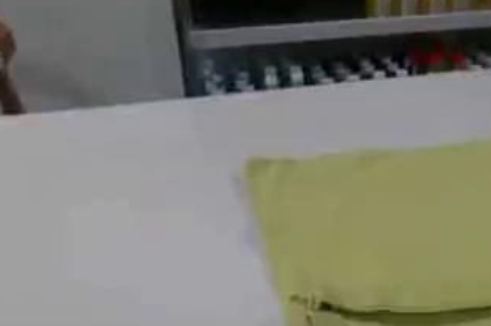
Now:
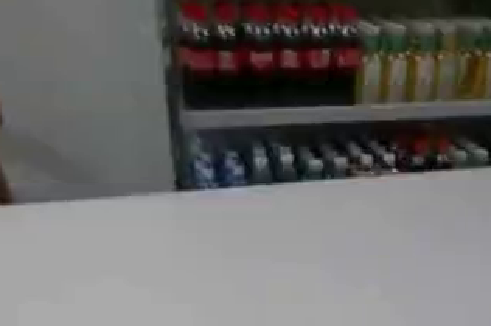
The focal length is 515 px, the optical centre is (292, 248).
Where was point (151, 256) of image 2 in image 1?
[154, 155]
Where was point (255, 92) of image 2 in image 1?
[264, 8]
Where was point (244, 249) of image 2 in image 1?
[241, 146]
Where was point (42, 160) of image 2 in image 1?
[57, 88]
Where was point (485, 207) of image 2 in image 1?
[479, 106]
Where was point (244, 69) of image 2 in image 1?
out of view
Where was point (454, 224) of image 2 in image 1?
[445, 121]
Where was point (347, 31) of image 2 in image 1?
out of view
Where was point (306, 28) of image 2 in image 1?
out of view
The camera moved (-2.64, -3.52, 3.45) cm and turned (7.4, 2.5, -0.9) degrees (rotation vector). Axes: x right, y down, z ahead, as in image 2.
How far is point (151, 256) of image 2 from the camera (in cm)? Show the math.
In image 1: (154, 155)
Lens distortion: small
With the camera's turn undone = (154, 155) rotated by (-7.4, -2.5, 0.9) degrees = (133, 219)
Parallax in y = 219 − 256 = -37 px
Pixels from centre = 219 − 248 = -29 px
Depth = (focal length × move down − pixels from centre × move ahead) ÷ parallax = (515 × (-3.52) − (-29) × 3.45) ÷ (-37) = (-1812.8 − (-100.05)) ÷ (-37) = -1712.75 ÷ (-37) = 46.3 cm
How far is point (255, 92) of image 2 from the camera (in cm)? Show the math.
In image 1: (264, 8)
Lens distortion: small
With the camera's turn undone = (264, 8) rotated by (-7.4, -2.5, 0.9) degrees = (246, 84)
Parallax in x = 246 − 255 = -9 px, too small to triangulate
Depth ≈ 130.9 cm
